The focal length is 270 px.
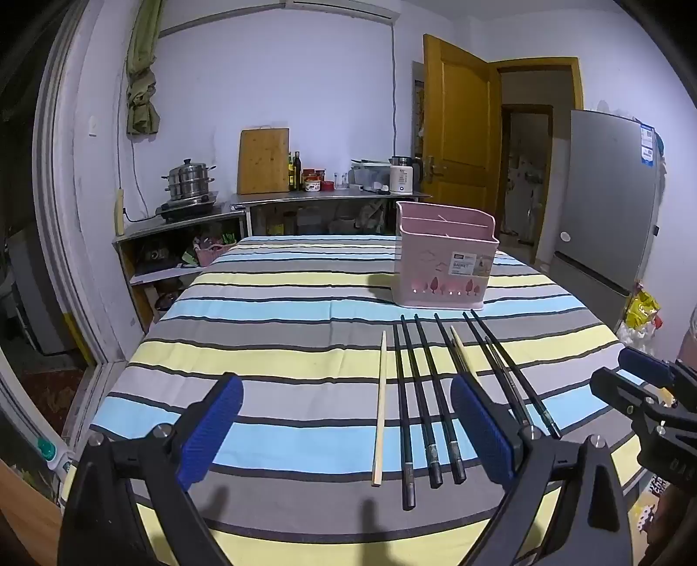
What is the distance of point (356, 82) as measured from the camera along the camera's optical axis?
1.43 meters

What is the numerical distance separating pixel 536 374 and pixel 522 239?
4.00m

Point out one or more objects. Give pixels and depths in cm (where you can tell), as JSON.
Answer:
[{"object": "pink utensil basket", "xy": [444, 259], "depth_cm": 34.7}, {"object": "open wooden door", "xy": [462, 122], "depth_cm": 148.2}, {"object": "striped tablecloth", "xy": [270, 305], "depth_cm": 37.6}, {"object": "grey fridge", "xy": [606, 196]}, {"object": "steamer pot", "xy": [190, 179], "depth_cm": 113.3}, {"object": "kettle", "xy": [401, 174], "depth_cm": 143.5}]

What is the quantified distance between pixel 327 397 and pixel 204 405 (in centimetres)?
17.2

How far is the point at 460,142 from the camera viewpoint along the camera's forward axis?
5.101 feet

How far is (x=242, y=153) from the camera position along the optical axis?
1423mm

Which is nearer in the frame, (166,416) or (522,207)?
(166,416)

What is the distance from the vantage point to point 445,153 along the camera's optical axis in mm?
1562

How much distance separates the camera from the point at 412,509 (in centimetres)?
14.1

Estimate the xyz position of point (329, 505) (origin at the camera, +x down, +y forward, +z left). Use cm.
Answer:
(14.4, 14.6, 1.1)

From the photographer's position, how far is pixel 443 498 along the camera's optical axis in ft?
0.48

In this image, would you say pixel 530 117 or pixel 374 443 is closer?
pixel 374 443

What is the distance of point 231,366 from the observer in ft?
0.87

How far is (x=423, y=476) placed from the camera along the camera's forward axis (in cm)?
16.5

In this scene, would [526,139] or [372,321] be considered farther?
[526,139]

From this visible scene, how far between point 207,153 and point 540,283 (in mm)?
1798

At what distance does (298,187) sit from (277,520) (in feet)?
5.76

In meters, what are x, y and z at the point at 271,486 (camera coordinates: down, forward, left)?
(0.137, 0.155, 0.054)
